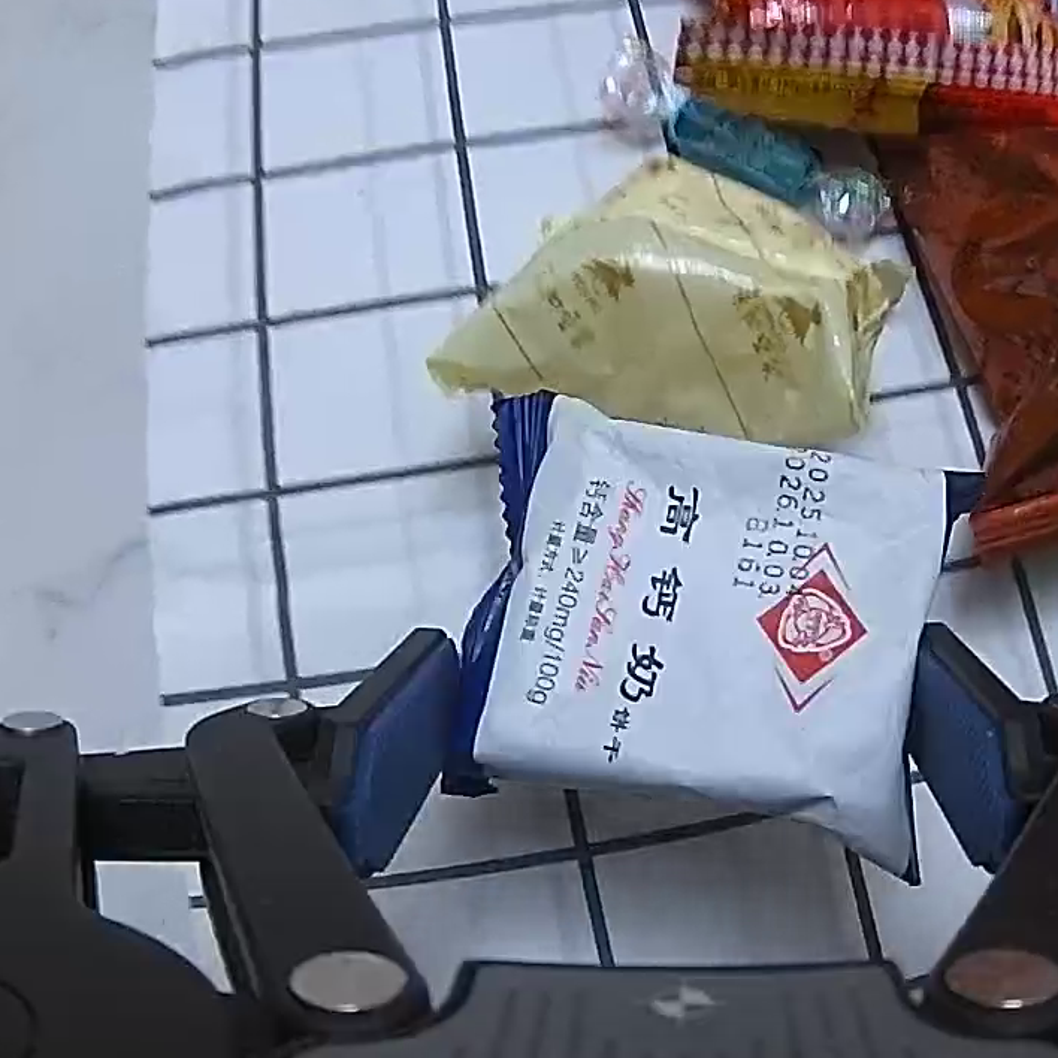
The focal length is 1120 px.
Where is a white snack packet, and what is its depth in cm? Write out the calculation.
Pixel: (706, 601)
Edge pixels: (513, 577), (915, 673)
Size in pixels = √((915 − 513)² + (673 − 577)²) = 413 px
Real size ≈ 5.2 cm
Distance = focal length × real size / size in pixels = 1120 × 5.2 / 413 = 14.1 cm
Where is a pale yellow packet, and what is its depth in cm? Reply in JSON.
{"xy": [691, 322], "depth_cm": 18.4}
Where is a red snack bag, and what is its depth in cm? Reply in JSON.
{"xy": [855, 2], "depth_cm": 22.0}
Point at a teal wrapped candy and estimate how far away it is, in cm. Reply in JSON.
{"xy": [750, 144], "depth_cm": 23.1}
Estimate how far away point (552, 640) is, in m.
0.138
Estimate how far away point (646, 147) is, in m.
0.246
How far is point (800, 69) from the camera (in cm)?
21.5
